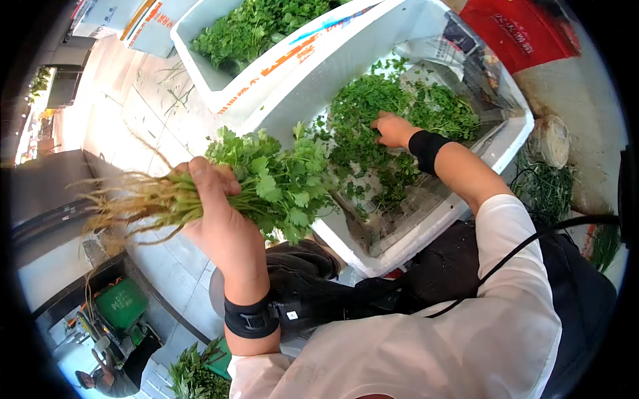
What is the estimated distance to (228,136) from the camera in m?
0.201

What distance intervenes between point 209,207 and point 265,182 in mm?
71

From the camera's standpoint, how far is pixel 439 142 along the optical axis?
327 millimetres

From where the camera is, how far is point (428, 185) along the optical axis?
51.7cm

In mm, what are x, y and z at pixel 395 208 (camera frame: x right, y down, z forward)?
(218, 33, 582)

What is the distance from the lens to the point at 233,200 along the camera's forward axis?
0.191m

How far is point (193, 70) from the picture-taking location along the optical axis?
0.357 meters

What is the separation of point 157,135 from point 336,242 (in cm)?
94.7

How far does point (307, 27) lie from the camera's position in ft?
1.022

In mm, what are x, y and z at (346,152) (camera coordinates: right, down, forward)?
(75, -139, 617)

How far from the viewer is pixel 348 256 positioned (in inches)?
16.22

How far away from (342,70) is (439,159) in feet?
1.019

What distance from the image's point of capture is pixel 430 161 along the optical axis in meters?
0.332

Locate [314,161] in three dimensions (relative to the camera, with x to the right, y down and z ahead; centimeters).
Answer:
(-1.1, -4.7, 26.4)

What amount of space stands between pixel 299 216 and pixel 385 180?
438 mm

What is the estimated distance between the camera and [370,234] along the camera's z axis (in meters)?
0.558

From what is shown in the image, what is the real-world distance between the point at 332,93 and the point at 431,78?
33.9 cm
